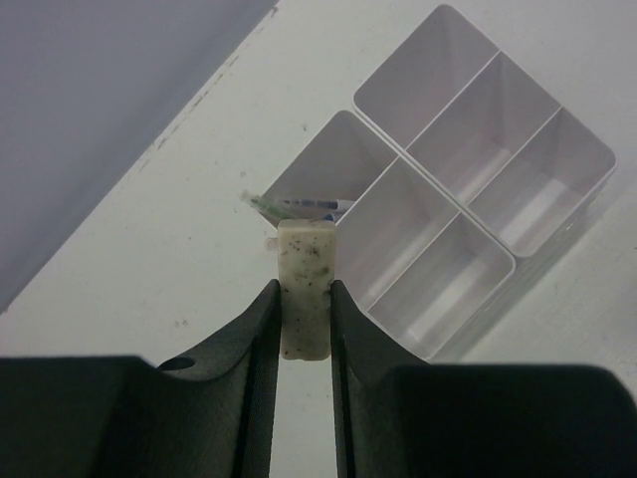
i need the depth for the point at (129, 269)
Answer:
about 480 mm
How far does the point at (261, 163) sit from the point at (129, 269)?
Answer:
about 212 mm
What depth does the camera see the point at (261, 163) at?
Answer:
about 448 mm
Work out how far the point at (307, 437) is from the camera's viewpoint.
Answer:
about 342 mm
